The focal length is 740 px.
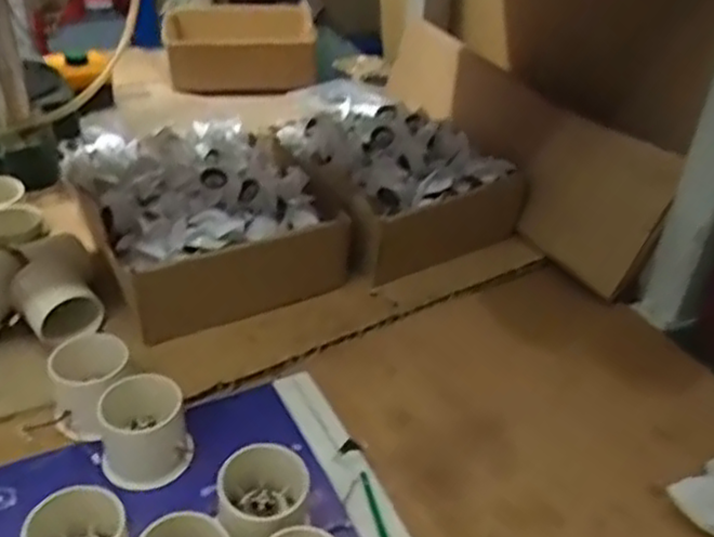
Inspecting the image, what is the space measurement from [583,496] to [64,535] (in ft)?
1.059

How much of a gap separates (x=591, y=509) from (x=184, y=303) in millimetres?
373

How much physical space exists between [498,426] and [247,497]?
18.4cm

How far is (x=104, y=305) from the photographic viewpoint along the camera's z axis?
23.14 inches

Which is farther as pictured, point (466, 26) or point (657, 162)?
point (466, 26)

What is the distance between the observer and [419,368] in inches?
22.49

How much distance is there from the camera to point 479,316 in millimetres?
612

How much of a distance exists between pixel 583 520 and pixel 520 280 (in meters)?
0.235

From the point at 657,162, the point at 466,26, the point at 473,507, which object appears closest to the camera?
the point at 473,507

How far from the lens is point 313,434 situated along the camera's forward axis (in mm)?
513

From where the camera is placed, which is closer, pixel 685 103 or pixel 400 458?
pixel 400 458

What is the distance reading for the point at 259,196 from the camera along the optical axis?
609 millimetres

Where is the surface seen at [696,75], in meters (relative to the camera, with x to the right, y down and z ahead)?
(0.276, -0.157, 0.600)

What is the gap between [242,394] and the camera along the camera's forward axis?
544 millimetres

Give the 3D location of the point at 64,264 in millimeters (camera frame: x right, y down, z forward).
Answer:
(-235, -3, 593)

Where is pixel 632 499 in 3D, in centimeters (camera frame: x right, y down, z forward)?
(18.3, 15.3, 49.0)

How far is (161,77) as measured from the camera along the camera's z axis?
1035mm

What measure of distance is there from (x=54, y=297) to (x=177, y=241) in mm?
104

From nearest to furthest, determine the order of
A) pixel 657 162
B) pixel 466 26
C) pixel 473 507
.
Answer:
pixel 473 507 < pixel 657 162 < pixel 466 26

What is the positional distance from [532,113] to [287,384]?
365 millimetres

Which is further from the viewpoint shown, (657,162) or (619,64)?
(619,64)

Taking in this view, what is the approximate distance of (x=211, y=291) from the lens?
25.49 inches

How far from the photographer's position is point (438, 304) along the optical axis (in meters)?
0.636
